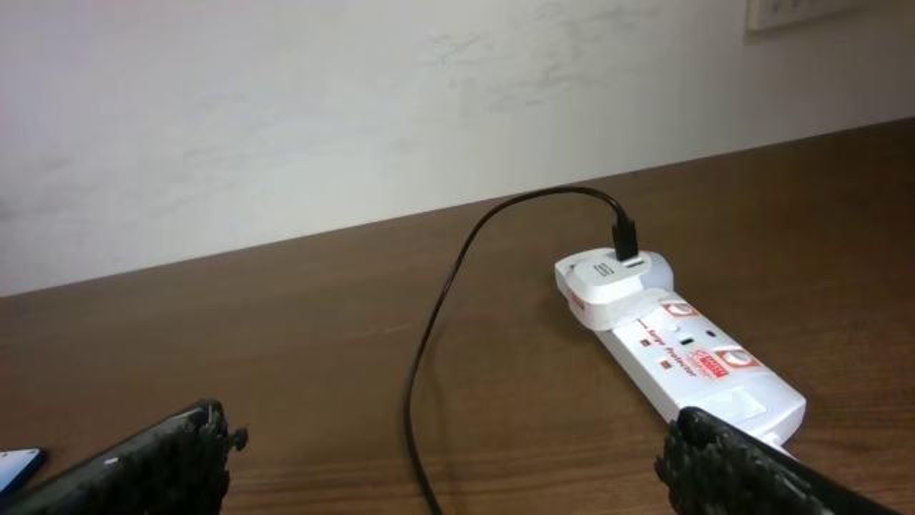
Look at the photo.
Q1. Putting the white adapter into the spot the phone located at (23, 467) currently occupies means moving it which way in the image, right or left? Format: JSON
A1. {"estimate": "left"}

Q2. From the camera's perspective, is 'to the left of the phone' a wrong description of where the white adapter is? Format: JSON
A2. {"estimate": "yes"}

